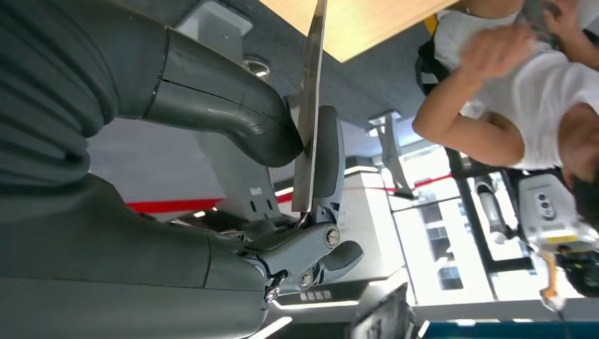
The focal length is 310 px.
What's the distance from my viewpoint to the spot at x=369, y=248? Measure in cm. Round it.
That's 513 cm.
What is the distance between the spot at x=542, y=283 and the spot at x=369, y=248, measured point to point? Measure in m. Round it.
My estimate is 3.70 m.
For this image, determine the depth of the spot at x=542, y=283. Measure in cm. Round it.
It's 150 cm away.
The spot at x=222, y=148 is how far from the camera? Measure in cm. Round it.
The spot at x=222, y=148 sits about 127 cm away.
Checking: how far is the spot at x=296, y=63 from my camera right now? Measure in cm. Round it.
Depth: 206 cm.
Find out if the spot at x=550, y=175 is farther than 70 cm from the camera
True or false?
true
